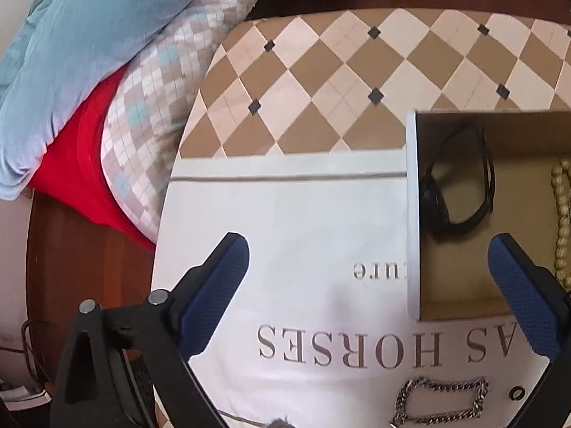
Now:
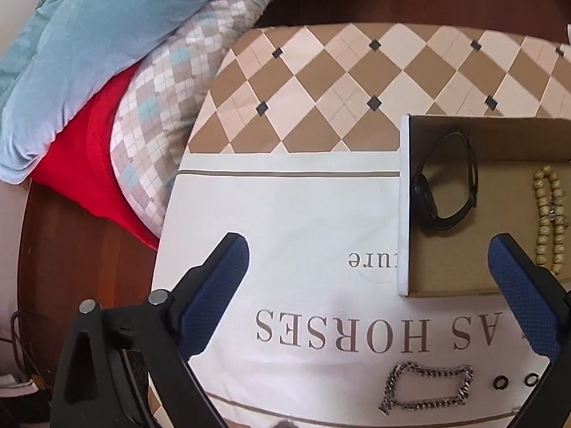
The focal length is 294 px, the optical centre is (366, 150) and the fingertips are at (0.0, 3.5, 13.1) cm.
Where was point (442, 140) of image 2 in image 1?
[453, 138]
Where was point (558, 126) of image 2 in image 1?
out of view
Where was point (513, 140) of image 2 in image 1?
[529, 134]
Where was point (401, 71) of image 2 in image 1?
[404, 59]
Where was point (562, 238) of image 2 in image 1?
out of view
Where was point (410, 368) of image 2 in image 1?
[422, 383]
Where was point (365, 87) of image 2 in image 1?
[365, 78]
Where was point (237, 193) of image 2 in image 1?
[232, 200]
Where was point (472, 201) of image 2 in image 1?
[488, 204]
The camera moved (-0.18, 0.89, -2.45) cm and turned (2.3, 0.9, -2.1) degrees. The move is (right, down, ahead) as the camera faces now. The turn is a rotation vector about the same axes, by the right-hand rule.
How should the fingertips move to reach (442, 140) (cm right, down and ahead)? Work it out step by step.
Same point in image 1: (453, 138)
Lens distortion: small
Corrected for the turn = (453, 138) rotated by (-2.3, -0.9, 2.1) degrees = (448, 153)
Parallax in y = 153 - 140 = 13 px
Pixels from centre = 153 - 150 = 3 px
Depth = (focal length * move down - pixels from centre * move ahead) / parallax = (294 * 0.89 - 3 * (-2.45)) / 13 = (261.66 - (-7.35)) / 13 = 269.01 / 13 = 20.7 cm
Right of the camera = (x - centre x) * depth / focal length = (442 - 366) * 20.7 / 294 = 5.4 cm
Down from the camera = (y - centre y) * depth / focal length = (140 - 150) * 20.7 / 294 = -0.7 cm
From the fingertips = (right, down, depth) - fingertips = (5.4, -0.7, 20.7) - (0.0, 3.5, 13.1) = (5.4, -4.2, 7.6) cm
Would the fingertips close on that exact spot? no
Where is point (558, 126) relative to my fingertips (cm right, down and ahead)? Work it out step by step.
Same point in image 1: out of view, so can't triangulate
Depth: about 19.4 cm
Right of the camera: about 15.1 cm
Down from the camera: about -1.9 cm
From the fingertips = (right, down, depth) - fingertips = (15.1, -1.9, 19.4) - (0.0, 3.5, 13.1) = (15.1, -5.4, 6.3) cm
Would the fingertips close on that exact spot? no
